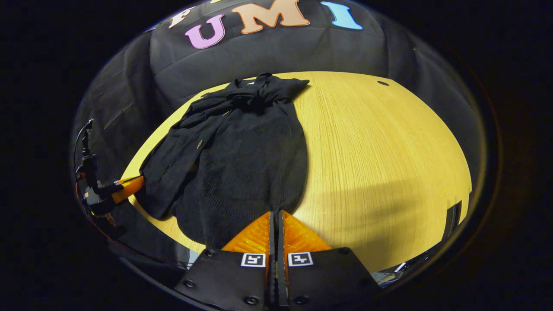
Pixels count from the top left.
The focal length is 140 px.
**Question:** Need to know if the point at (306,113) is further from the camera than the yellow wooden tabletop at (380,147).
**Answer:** Yes.

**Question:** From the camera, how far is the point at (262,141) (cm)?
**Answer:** About 21.6cm.

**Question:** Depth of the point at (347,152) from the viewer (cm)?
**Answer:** About 18.2cm.

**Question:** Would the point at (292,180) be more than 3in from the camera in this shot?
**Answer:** Yes.

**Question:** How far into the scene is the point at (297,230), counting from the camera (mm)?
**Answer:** About 105mm.

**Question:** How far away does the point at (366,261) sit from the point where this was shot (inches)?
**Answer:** About 3.6in.

